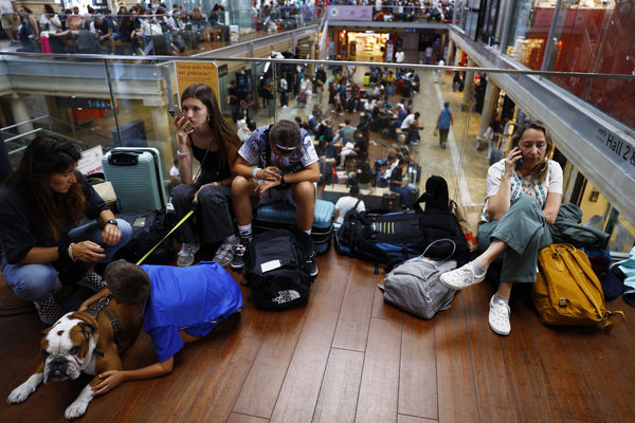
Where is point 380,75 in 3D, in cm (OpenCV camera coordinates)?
(58, -125, 369)

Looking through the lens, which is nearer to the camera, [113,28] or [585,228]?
[585,228]

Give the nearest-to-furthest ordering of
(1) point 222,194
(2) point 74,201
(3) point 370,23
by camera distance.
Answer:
1. (2) point 74,201
2. (1) point 222,194
3. (3) point 370,23

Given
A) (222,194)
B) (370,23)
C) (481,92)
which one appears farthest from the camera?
(370,23)

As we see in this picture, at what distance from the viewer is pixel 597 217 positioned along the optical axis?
11.7ft

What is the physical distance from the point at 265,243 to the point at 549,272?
5.95 ft

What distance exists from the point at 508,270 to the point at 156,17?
11352 mm

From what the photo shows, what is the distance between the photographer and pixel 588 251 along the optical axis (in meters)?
2.71

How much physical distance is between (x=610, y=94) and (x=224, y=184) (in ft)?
17.2

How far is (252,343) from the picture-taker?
234 centimetres

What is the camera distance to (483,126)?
368cm

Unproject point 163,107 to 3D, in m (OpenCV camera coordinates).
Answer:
(-1.47, -0.99, 3.82)

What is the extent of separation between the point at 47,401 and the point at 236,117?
2597mm

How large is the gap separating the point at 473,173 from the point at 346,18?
28421 millimetres

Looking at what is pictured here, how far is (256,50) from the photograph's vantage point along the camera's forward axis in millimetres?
15859

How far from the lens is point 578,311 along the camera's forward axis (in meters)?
2.36

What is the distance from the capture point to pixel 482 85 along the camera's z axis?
3.71 m

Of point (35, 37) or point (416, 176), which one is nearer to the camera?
point (416, 176)

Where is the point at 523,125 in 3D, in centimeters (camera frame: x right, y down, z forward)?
(135, -57, 263)

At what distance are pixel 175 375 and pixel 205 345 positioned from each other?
252 mm

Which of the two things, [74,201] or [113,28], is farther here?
[113,28]

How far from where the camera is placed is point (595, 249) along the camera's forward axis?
2.71m

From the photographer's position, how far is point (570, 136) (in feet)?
21.0
